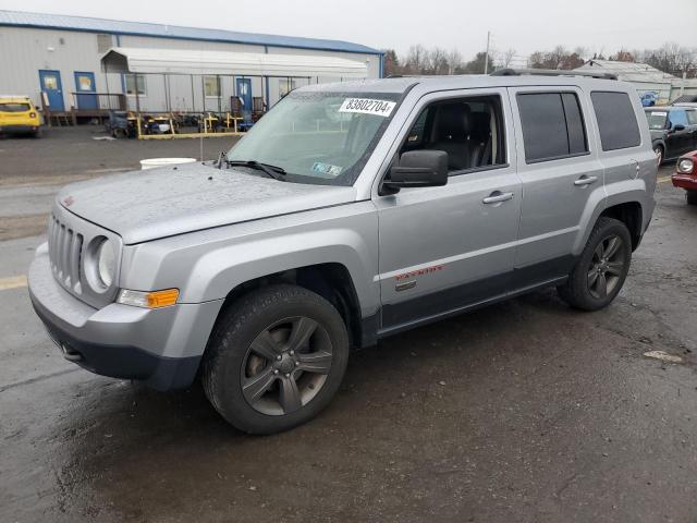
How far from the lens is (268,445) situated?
10.5ft

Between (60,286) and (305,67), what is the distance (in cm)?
2602

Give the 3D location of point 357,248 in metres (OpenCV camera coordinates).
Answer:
(0.05, -0.07, 3.29)

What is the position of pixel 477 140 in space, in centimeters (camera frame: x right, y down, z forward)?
(94, -88, 425)

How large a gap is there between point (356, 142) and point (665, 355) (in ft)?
9.32

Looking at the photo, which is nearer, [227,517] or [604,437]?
[227,517]

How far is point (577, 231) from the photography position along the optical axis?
4617 mm

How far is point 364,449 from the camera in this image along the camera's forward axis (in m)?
3.17

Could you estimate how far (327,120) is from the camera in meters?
3.92

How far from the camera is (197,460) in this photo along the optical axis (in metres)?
3.06

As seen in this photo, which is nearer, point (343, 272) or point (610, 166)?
point (343, 272)

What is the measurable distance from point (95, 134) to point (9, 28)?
8.41m

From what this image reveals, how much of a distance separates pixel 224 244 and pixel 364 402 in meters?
1.45

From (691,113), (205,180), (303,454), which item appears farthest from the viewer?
(691,113)

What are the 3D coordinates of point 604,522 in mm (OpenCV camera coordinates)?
(1159, 1178, 2645)

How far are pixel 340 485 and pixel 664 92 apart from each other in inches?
2073

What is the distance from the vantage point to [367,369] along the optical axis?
13.5ft

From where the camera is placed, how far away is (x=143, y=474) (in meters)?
2.93

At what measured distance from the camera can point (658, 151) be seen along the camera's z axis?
14969 millimetres

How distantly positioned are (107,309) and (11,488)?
100 cm

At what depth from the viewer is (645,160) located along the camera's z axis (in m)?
5.08

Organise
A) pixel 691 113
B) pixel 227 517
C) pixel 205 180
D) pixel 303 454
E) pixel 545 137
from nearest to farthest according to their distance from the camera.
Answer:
pixel 227 517 < pixel 303 454 < pixel 205 180 < pixel 545 137 < pixel 691 113

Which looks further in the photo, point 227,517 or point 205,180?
point 205,180
